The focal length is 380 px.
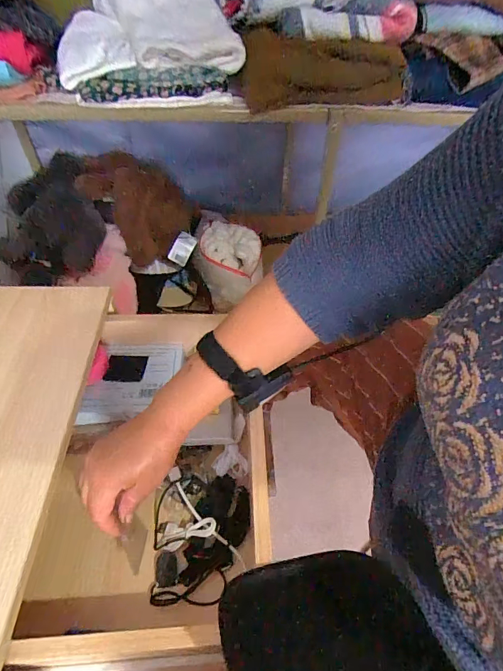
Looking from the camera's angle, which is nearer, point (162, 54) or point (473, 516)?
point (473, 516)

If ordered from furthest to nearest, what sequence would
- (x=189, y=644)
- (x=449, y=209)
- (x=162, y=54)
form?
(x=162, y=54) → (x=189, y=644) → (x=449, y=209)

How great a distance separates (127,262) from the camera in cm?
95.5

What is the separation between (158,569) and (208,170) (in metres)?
0.837

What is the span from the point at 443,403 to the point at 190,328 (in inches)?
17.21

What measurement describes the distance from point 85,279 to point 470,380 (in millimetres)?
878

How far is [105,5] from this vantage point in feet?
2.156

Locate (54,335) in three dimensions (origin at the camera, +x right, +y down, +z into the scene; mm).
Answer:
(-289, 4, 587)

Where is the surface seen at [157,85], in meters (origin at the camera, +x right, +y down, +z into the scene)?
(-0.132, -0.355, 0.595)

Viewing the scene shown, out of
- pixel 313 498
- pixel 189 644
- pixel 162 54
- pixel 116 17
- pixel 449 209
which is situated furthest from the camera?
pixel 313 498

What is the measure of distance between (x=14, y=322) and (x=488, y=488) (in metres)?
0.611

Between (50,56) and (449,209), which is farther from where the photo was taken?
(50,56)

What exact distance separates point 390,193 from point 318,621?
318 mm

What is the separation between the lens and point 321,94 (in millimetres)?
611

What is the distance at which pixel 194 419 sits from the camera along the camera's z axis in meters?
0.378

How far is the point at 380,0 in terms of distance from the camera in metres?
0.558

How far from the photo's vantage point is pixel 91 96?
22.58 inches

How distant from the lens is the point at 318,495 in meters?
0.809

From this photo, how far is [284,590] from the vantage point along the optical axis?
298 millimetres

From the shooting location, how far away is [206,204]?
1.070 meters

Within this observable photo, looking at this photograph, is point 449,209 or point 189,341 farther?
point 189,341

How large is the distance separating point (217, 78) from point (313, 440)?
2.221ft

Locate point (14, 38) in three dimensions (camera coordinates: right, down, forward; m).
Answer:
(-0.317, -0.395, 0.574)
